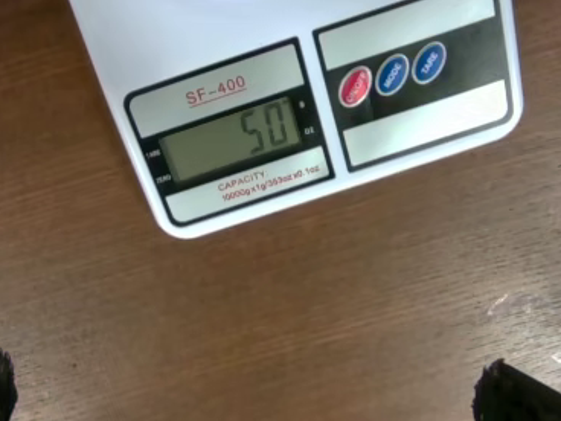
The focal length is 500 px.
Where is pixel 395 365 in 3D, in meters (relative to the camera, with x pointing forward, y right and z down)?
(0.236, 0.054, 0.073)

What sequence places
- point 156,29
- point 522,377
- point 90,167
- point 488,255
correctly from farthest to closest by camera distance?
point 488,255, point 90,167, point 156,29, point 522,377

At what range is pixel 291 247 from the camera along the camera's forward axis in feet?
0.72

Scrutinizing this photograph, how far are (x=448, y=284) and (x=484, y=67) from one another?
9.6cm

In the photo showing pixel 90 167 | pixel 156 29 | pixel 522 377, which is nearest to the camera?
pixel 522 377

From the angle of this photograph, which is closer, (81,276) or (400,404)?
(81,276)

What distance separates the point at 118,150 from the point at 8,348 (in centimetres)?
10.6

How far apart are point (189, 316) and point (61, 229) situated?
0.223 ft

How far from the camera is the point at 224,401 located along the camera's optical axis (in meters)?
0.23

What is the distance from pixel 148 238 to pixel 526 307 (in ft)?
0.58

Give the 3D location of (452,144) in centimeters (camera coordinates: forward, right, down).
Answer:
(20.0, 6.8, -2.6)

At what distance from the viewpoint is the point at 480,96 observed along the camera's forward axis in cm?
19.4

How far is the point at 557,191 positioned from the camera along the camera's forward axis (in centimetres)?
22.4

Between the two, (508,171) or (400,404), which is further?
(400,404)

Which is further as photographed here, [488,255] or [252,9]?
[488,255]

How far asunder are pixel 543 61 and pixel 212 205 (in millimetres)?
150

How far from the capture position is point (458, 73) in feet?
0.63

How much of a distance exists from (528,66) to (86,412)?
25.0 centimetres

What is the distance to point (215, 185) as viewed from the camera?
0.635ft

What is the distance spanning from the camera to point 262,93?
18.5 centimetres

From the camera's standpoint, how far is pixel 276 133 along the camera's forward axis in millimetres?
190

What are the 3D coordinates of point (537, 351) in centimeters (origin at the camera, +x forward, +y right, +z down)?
(24.0, 12.2, 6.7)

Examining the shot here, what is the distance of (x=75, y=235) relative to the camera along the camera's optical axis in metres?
0.21
